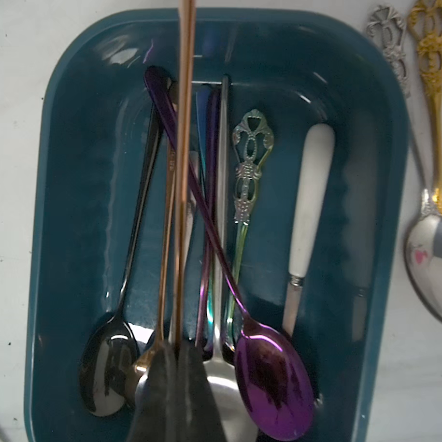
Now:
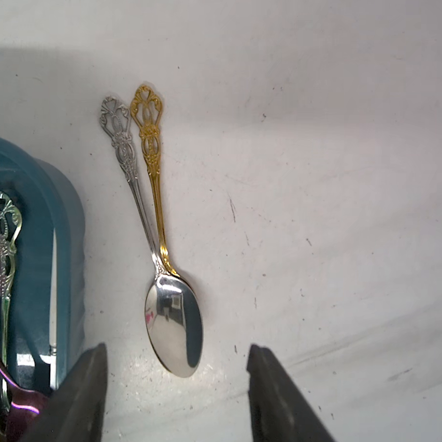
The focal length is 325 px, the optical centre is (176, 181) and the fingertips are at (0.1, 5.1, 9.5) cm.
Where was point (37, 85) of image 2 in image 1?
out of view
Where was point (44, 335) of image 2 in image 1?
[278, 267]
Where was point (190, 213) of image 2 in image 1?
out of view
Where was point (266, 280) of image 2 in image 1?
out of view
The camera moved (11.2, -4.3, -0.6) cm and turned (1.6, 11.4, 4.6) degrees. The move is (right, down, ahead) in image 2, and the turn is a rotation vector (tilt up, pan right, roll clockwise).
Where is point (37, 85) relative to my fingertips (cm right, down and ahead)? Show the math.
Match in image 1: out of view, so can't triangulate
Depth ~ 21.1 cm
Right of the camera ~ -9.0 cm
Down from the camera ~ -5.8 cm
Offset = (right, down, depth) - fingertips = (-9.0, -5.8, 21.1) - (0.1, 5.1, 9.5) = (-9.1, -10.9, 11.6) cm
Between the fingers? no
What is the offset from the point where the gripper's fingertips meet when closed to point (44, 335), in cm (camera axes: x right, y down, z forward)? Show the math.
Match in image 1: (278, 267)
Lens distortion: small
With the camera's turn undone = (278, 267) rotated by (-1.6, -11.4, -4.6) degrees = (217, 267)
Shift in x = 217 - 44 = 173 px
Pixels from centre = 217 - 176 = 41 px
Depth = (focal length * move right - pixels from centre * move ahead) / shift = (325 * 11.2 - 41 * (-0.6)) / 173 = (3640 - (-24.6)) / 173 = 3664.6 / 173 = 21.2 cm
Right of the camera ~ -8.6 cm
Down from the camera ~ 9.4 cm
Offset = (right, down, depth) - fingertips = (-8.6, 9.4, 21.2) - (0.1, 5.1, 9.5) = (-8.7, 4.3, 11.7) cm
Between the fingers? no
